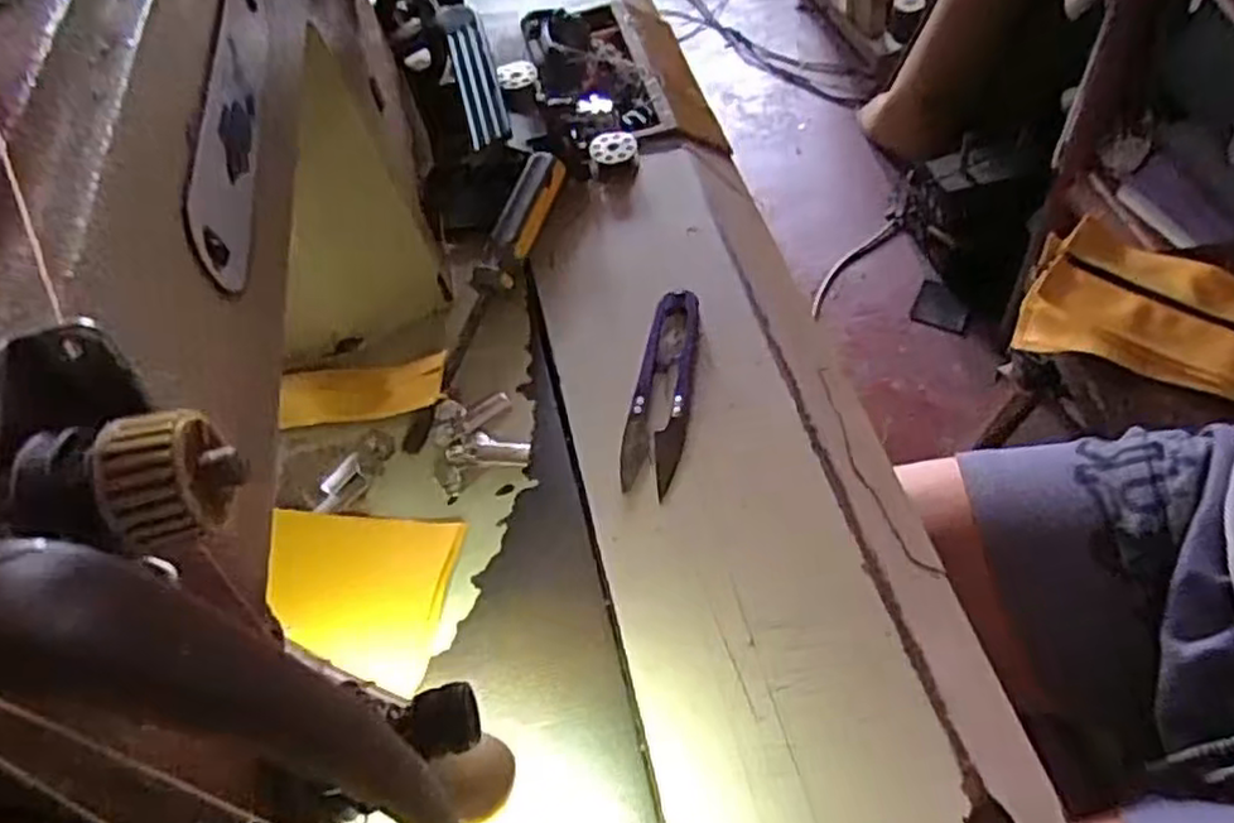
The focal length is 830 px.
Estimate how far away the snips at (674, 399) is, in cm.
35.1
